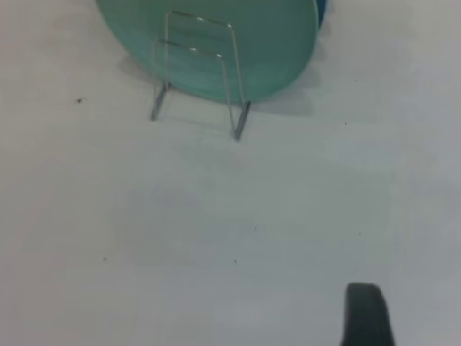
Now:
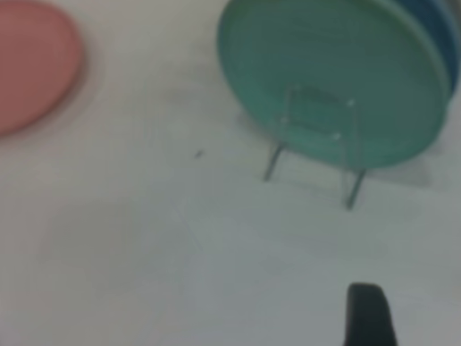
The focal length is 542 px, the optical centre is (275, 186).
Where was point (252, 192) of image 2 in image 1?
[139, 132]
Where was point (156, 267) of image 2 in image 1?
[43, 211]
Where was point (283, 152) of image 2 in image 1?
[168, 93]
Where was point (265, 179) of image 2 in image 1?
[151, 119]
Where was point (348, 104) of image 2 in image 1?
[226, 33]
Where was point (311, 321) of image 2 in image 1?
[209, 243]
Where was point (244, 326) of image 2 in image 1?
[142, 255]
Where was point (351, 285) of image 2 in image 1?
[245, 203]
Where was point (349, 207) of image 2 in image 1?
[238, 138]
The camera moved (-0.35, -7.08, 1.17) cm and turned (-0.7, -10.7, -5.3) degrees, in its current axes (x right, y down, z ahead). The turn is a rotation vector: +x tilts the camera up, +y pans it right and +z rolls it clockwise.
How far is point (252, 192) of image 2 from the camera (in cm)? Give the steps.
In image 1: (139, 132)
Lens distortion: small
Corrected for the turn = (139, 132) rotated by (0.7, 10.7, 5.3) degrees = (248, 119)
Parallax in y = 119 − 192 = -73 px
Pixels from centre = 119 − 186 = -67 px
Depth = (focal length × move down − pixels from centre × move ahead) ÷ parallax = (542 × (-7.08) − (-67) × 1.17) ÷ (-73) = (-3837.36 − (-78.39)) ÷ (-73) = -3758.97 ÷ (-73) = 51.5 cm
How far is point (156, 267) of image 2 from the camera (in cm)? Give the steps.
In image 1: (43, 211)
Lens distortion: small
Corrected for the turn = (43, 211) rotated by (0.7, 10.7, 5.3) degrees = (154, 187)
Parallax in y = 187 − 267 = -80 px
Pixels from centre = 187 − 186 = 1 px
Depth = (focal length × move down − pixels from centre × move ahead) ÷ parallax = (542 × (-7.08) − 1 × 1.17) ÷ (-80) = (-3837.36 − 1.17) ÷ (-80) = -3838.53 ÷ (-80) = 48.0 cm
